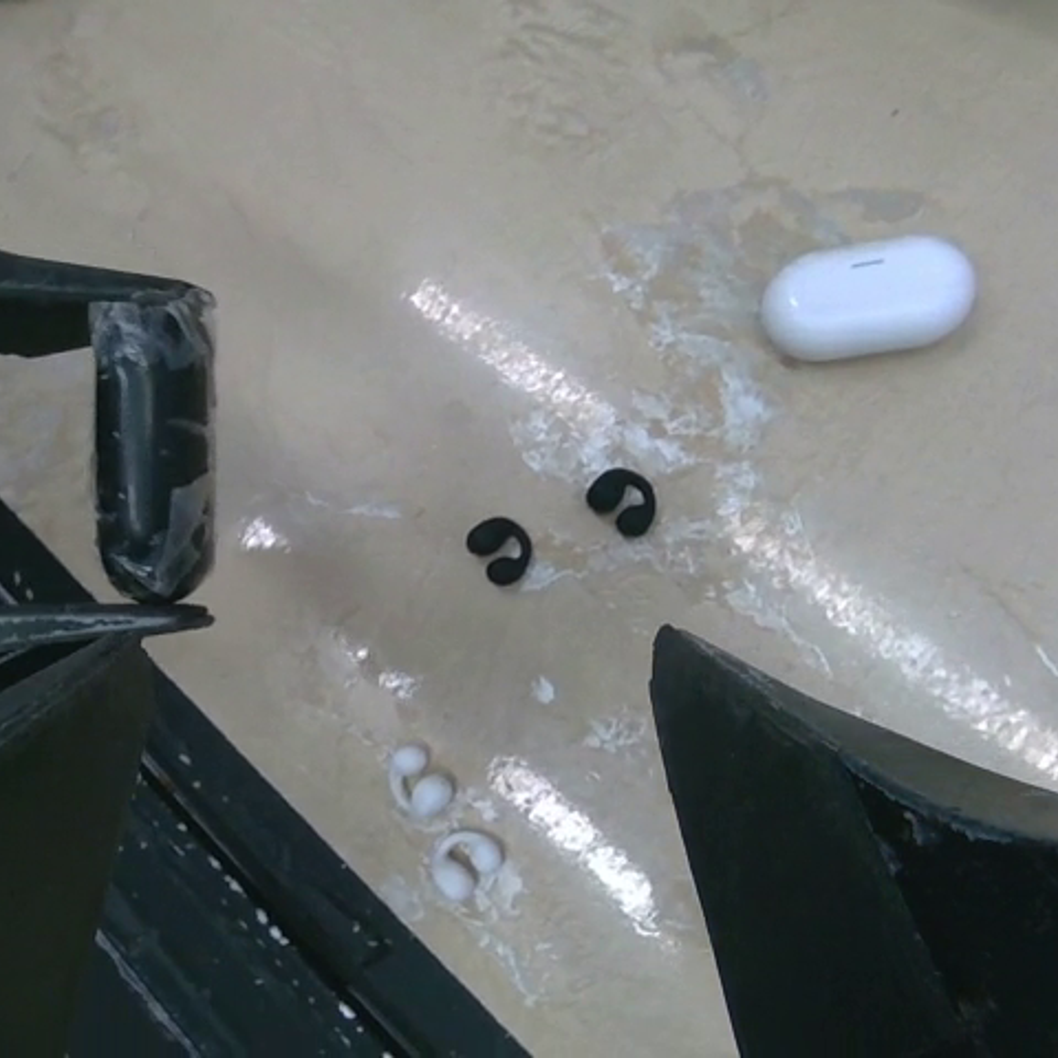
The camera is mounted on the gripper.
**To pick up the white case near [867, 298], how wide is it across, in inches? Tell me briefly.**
The width of the white case near [867, 298] is 1.5 in.

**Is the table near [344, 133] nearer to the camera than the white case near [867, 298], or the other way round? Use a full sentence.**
Of the two, the white case near [867, 298] and the table near [344, 133], the one nearest the camera is the white case.

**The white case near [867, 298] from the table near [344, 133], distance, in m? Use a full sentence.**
A string stretched from the white case near [867, 298] to the table near [344, 133] would measure 0.236 m.

